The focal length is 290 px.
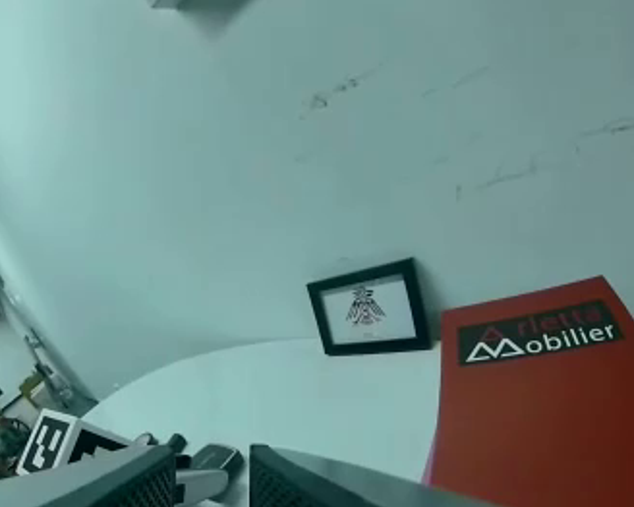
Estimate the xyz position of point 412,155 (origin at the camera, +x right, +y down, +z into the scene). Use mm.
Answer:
(104, -104, 328)

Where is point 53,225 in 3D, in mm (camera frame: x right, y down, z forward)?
(-921, -145, 774)

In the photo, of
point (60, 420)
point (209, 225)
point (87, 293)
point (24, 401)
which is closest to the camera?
point (60, 420)

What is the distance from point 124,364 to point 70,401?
2.85 m

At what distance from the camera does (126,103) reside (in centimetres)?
42.7

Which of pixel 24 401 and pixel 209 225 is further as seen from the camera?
pixel 24 401

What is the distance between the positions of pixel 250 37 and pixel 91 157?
0.47m

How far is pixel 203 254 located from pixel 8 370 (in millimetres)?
4494

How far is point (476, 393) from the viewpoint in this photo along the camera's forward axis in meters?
0.21

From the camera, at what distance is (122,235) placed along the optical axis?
60.8 cm

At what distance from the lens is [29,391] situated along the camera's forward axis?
2.37 m

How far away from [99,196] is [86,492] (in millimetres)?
740

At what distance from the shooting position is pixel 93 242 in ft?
2.28

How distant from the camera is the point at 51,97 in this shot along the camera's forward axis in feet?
1.59

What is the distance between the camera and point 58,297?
1125 mm

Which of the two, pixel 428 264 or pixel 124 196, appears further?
pixel 124 196

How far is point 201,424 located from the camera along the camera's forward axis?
1.239 ft

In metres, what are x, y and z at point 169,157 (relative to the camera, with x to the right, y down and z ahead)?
(-0.239, -0.173, 0.451)

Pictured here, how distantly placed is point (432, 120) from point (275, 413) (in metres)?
0.39

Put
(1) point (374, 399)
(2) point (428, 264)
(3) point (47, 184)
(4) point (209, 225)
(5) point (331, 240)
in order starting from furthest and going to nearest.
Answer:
(3) point (47, 184), (4) point (209, 225), (5) point (331, 240), (2) point (428, 264), (1) point (374, 399)

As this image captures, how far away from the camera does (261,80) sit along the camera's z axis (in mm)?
344

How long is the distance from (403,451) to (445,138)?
30.4 centimetres

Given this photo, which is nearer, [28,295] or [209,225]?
[209,225]
